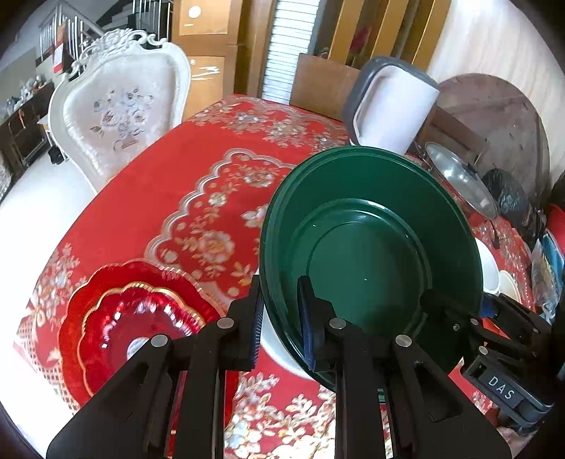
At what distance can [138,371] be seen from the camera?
0.050 metres

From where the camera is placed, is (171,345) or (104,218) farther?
(104,218)

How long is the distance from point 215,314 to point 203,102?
111.2 centimetres

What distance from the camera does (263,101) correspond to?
0.561m

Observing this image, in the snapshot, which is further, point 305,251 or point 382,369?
point 305,251

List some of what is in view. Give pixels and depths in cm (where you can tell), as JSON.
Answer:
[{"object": "white ornate chair", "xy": [117, 117], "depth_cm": 46.0}, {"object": "white plate", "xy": [278, 349]}, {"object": "red scalloped glass plate", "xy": [130, 317]}]

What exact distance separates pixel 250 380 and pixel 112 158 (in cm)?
74.0

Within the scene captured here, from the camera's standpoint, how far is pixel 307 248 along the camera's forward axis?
0.535 ft

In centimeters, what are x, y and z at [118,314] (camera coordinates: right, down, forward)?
(-17.7, 9.1, 17.8)

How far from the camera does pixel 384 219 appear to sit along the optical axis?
18.8 cm

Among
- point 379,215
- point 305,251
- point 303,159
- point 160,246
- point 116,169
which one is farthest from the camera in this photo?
point 116,169

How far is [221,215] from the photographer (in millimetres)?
300

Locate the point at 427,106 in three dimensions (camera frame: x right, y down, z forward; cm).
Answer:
(28.5, -24.1, 29.7)

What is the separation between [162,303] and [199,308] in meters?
0.046

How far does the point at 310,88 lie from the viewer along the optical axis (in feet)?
2.653

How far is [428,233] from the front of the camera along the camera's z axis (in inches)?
6.68

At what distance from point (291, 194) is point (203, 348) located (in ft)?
0.316

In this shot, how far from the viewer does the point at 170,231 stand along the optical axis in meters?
0.272
